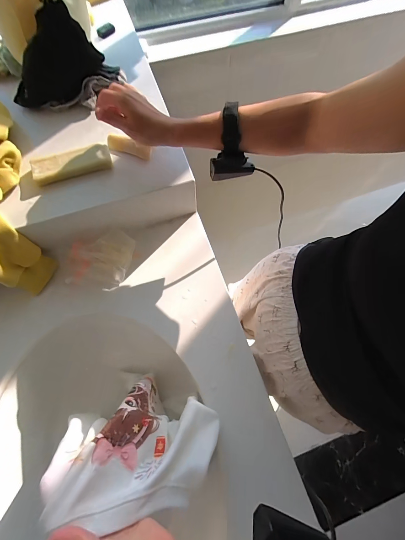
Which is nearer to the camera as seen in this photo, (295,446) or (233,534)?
(233,534)

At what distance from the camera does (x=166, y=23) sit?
88.8 centimetres

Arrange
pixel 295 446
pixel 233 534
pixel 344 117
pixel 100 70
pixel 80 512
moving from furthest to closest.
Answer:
pixel 295 446, pixel 100 70, pixel 233 534, pixel 344 117, pixel 80 512

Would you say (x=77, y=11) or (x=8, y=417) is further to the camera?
(x=77, y=11)

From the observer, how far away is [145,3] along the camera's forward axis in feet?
2.837

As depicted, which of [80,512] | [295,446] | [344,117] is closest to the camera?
[80,512]

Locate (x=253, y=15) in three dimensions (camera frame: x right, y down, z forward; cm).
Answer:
(18.9, -95.5, 96.4)

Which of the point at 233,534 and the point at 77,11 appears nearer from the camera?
the point at 233,534

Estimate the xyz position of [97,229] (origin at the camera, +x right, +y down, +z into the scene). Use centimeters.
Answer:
(-19.0, -7.3, 46.7)

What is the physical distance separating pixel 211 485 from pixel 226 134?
1.697 ft

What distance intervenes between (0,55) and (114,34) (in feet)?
0.831

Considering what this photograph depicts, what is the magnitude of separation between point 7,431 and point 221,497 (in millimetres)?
363

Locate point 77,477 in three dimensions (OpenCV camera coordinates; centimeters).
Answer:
(-12.3, 20.4, 25.3)

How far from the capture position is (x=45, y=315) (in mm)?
454

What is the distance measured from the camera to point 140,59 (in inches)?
22.88

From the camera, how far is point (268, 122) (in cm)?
35.7

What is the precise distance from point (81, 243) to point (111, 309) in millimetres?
131

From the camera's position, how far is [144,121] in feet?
1.241

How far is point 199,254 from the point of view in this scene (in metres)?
0.510

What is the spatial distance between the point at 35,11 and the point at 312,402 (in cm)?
77.2

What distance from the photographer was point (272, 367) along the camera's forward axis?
0.395m

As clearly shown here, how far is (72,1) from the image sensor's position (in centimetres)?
50.3

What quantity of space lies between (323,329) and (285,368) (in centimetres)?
8.8
